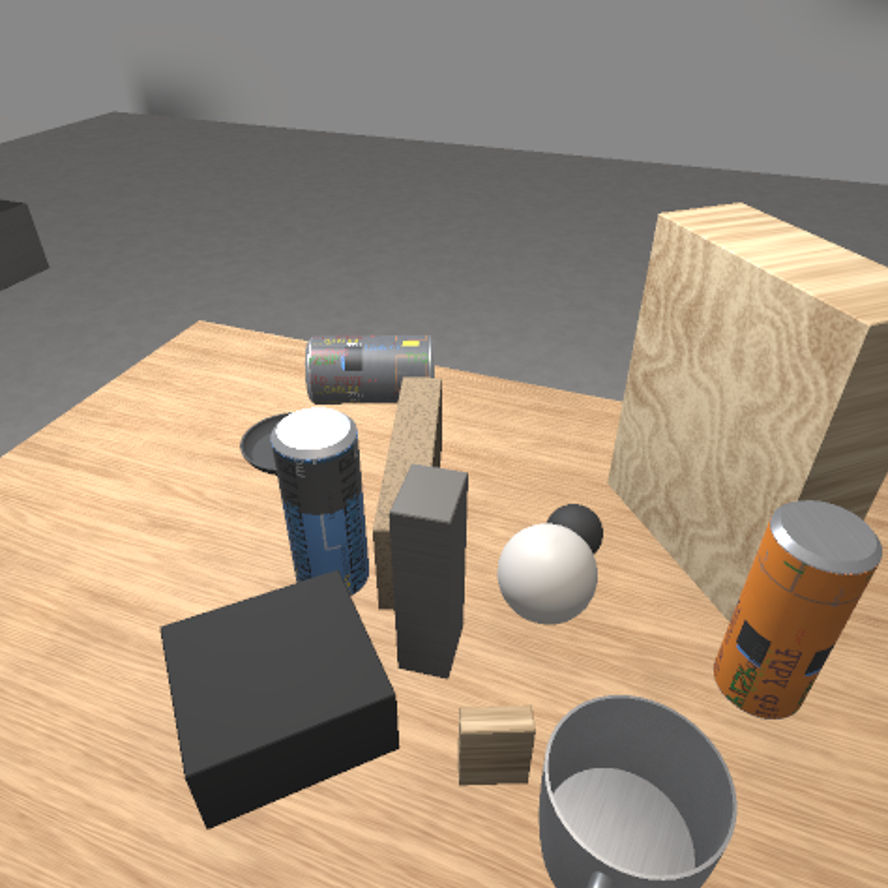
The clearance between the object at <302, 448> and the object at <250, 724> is 1.8 cm.
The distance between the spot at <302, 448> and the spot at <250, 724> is 15.2 cm.
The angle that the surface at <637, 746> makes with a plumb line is 3 deg.
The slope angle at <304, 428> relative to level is 0 deg.
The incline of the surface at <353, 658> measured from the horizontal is 0 deg.
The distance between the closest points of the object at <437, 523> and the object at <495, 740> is 5.3 cm.
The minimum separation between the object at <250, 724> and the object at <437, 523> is 1.9 cm.
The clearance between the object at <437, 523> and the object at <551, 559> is 2.6 cm.
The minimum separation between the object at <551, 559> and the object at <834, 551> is 8.2 cm.
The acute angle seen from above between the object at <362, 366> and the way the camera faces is 88 deg.
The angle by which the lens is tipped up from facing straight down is 53 deg.
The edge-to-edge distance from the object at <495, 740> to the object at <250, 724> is 3.4 cm.
